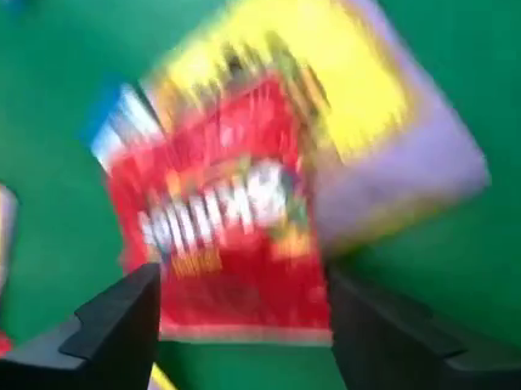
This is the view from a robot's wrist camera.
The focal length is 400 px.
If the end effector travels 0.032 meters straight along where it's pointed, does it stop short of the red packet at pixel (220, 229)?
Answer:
No.
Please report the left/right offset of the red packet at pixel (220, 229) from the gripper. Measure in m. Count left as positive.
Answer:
+0.007
